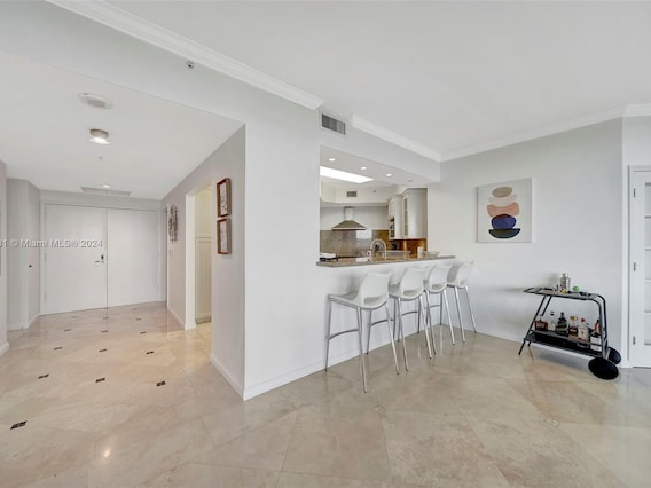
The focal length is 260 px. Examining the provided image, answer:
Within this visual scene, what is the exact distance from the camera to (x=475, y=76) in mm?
2215

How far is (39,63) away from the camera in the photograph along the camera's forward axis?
1.41 meters

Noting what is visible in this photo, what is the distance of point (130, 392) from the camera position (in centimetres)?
223

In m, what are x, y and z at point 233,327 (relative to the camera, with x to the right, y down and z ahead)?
(-0.83, 0.74, 2.34)

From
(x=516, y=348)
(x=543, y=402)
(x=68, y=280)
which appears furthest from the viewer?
(x=68, y=280)

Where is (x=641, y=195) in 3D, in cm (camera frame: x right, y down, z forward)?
(325, -50, 278)

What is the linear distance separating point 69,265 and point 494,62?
6982mm

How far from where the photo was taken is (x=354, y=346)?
2.92m

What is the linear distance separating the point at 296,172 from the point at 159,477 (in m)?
2.26

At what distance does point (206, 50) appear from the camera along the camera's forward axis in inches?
72.9

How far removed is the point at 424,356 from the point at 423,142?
8.99 ft

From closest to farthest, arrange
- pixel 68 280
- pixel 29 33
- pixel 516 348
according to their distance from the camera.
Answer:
1. pixel 29 33
2. pixel 516 348
3. pixel 68 280

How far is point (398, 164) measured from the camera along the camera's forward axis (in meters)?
3.52

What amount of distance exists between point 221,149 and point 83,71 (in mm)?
1138

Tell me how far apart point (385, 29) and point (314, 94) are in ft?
2.83

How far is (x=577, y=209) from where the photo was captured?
3.04 m

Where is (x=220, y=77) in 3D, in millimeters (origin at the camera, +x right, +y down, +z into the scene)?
(-806, -1274, 2013)

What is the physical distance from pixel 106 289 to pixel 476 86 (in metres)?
6.80

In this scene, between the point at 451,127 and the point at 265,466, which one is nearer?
the point at 265,466

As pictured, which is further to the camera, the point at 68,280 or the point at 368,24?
the point at 68,280

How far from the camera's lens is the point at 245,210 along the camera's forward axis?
2137 mm

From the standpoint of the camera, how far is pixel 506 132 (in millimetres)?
3314

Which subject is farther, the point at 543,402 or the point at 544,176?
the point at 544,176
